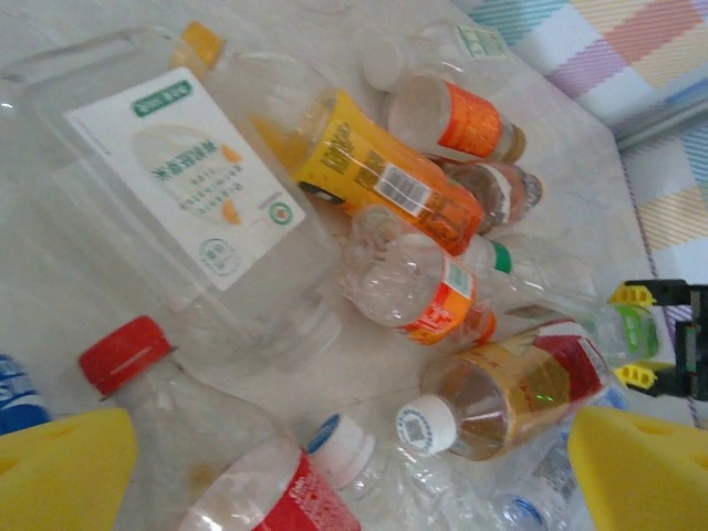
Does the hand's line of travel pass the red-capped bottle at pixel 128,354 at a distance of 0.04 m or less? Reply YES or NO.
NO
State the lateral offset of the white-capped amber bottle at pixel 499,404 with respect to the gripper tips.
right: 0.085 m
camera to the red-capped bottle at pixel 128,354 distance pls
0.155 m
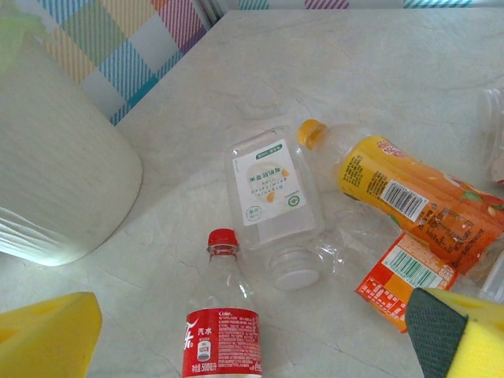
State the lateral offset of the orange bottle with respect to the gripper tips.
right: 0.120 m
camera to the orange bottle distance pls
0.233 m
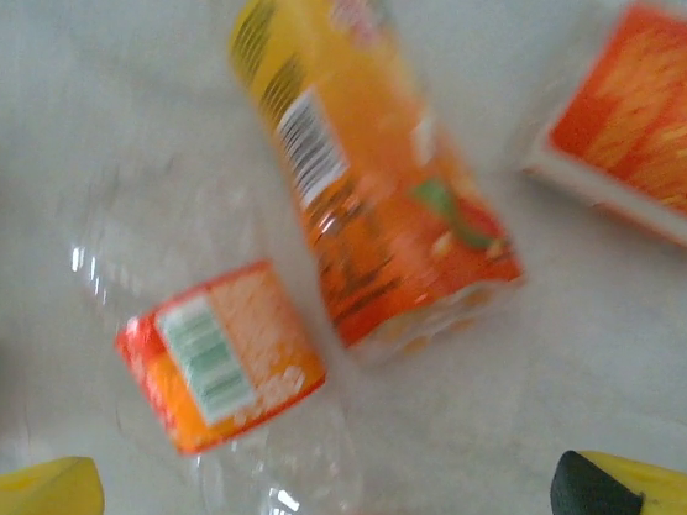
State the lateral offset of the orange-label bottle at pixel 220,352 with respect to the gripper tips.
left: 0.028 m
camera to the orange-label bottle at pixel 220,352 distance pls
0.130 m
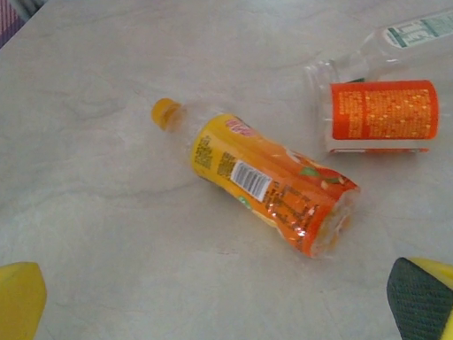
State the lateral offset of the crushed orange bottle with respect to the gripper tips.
right: 0.042 m
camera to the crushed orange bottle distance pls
0.246 m
